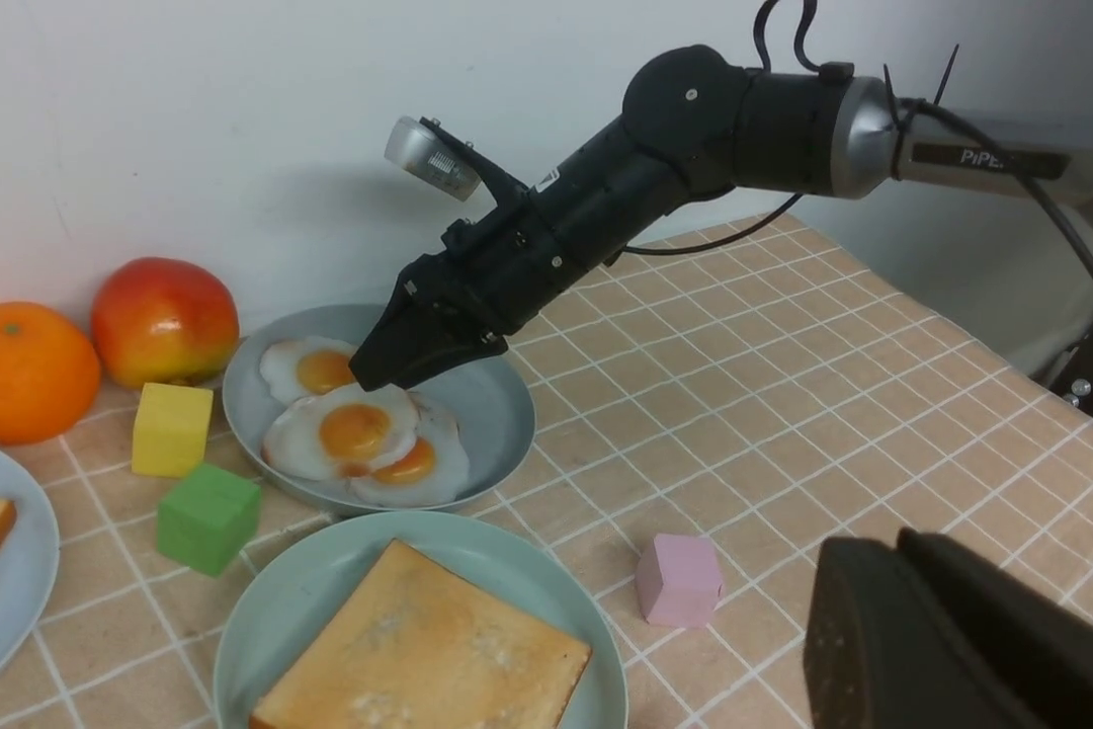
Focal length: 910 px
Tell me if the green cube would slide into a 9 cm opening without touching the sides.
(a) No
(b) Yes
(b)

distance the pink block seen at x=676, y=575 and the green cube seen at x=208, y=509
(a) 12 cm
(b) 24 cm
(b)

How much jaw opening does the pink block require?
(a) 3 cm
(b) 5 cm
(b)

